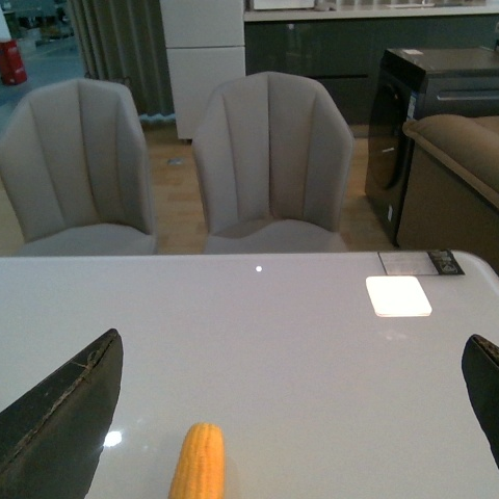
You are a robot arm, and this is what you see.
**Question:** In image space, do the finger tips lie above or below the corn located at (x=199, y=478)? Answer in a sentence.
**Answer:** The finger tips appear above the corn located at (x=199, y=478) in the picture.

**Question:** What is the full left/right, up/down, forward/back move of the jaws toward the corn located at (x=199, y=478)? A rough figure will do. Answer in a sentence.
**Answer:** To land the fingertips on the corn located at (x=199, y=478), translate the gripper 6 cm left, 28 cm down and 14 cm forward.

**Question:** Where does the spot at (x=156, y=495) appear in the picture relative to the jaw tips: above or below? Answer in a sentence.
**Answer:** In the picture, the spot at (x=156, y=495) is below the jaw tips.

